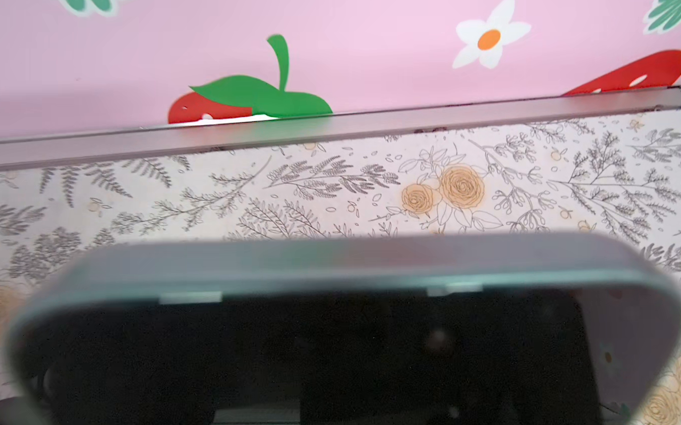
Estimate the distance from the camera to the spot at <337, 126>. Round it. I'd estimate 32 cm.
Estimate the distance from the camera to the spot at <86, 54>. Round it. I'd estimate 26 cm.
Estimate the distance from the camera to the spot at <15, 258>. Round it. I'd estimate 26 cm.
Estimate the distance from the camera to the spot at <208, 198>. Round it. I'd estimate 28 cm.
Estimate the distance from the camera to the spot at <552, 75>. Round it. I'd estimate 33 cm.
